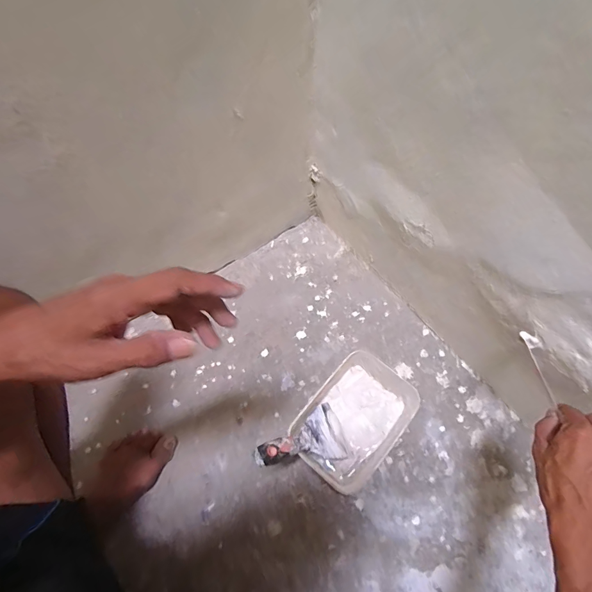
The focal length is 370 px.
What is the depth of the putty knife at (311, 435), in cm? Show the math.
Edge pixels: (257, 463), (336, 416)
Actual size parallel to the image plane ≈ 14.1 cm
Size in the image = √((336 - 257)² + (463 - 416)²) = 92 px
Distance from the camera = focal length × actual size / size in the image = 370 × 14.1 / 92 = 56.7 cm
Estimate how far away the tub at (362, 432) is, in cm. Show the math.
Edge pixels: (394, 371), (314, 471)
Actual size parallel to the image plane ≈ 21.3 cm
Size in the image = √((394 - 314)² + (471 - 371)²) = 128 px
Distance from the camera = focal length × actual size / size in the image = 370 × 21.3 / 128 = 61.6 cm
